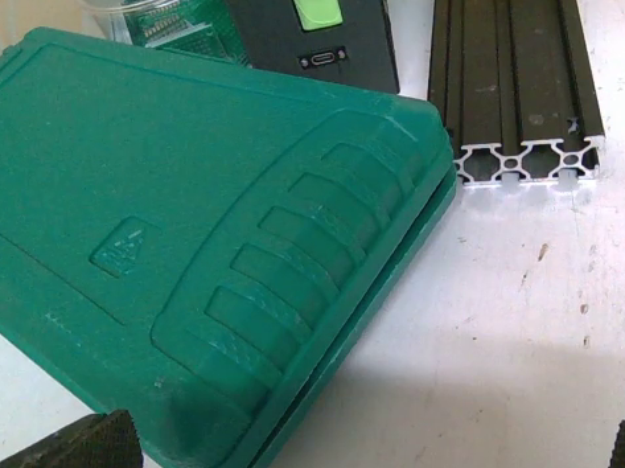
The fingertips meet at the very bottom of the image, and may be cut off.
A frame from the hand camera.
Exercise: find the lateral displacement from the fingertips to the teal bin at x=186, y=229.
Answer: Roughly 53 mm left.
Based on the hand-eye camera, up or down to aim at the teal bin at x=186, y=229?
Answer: Go up to aim at the teal bin at x=186, y=229.
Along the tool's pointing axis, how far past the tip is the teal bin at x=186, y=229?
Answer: 58 mm along the approach axis.
